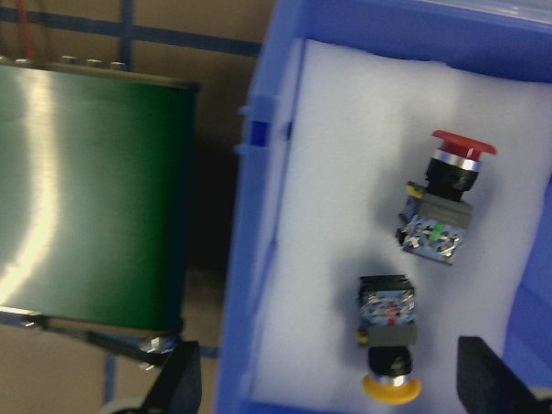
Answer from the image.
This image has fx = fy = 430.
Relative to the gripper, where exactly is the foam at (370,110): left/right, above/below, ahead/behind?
4.2 centimeters to the right / 10.2 centimeters up / 15.6 centimeters forward

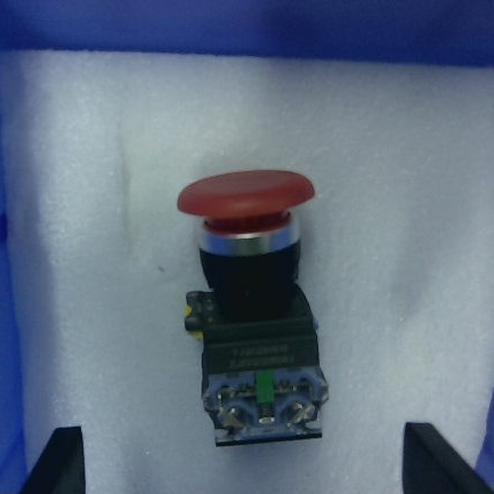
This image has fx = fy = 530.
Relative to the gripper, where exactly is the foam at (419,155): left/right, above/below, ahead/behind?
5.7 centimeters to the right / 8.5 centimeters up / 1.6 centimeters forward

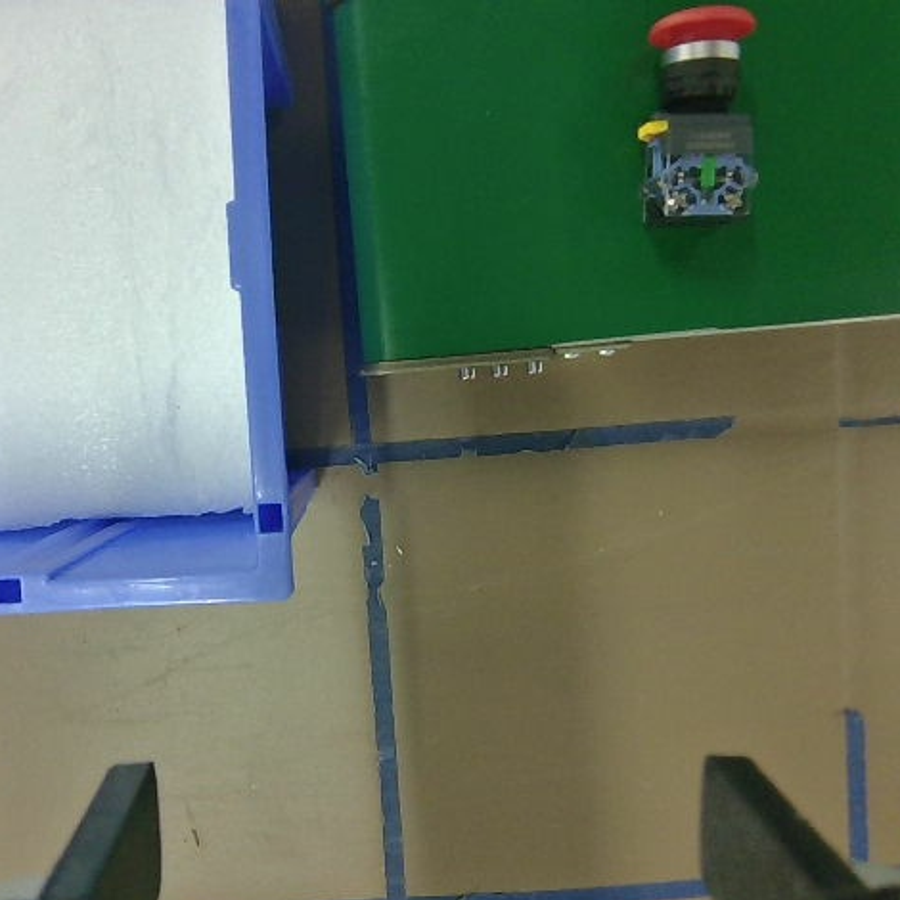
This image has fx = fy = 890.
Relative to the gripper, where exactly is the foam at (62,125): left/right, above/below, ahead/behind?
14.8 centimeters to the left / 18.3 centimeters up / 26.7 centimeters forward

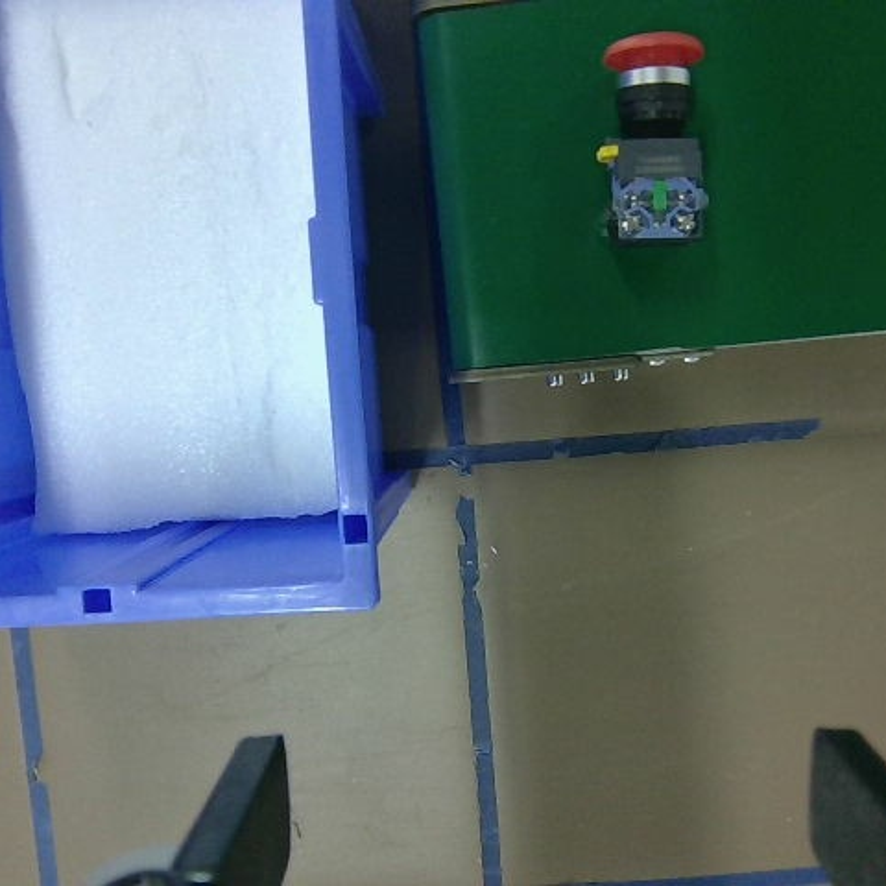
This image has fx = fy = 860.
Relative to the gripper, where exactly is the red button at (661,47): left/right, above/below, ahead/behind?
5.9 centimeters to the right / 19.3 centimeters up / 19.8 centimeters forward

